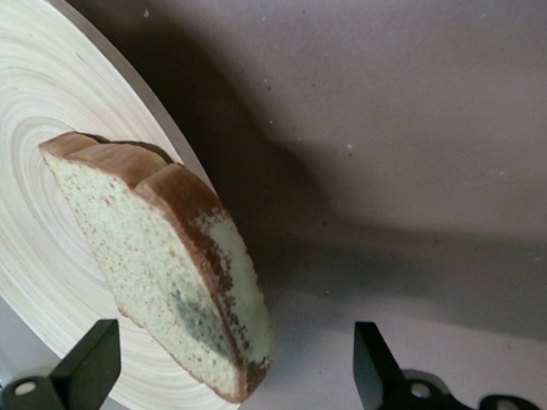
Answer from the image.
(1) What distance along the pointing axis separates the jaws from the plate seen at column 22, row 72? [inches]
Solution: 2 in.
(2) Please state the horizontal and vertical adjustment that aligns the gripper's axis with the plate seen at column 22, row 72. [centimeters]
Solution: In the end effector's frame, pointing the fingers straight at the plate seen at column 22, row 72 calls for a shift of 11 cm to the left and 11 cm up.
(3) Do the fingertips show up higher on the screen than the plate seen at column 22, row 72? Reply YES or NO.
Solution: NO.
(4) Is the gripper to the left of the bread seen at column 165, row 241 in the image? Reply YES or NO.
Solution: NO
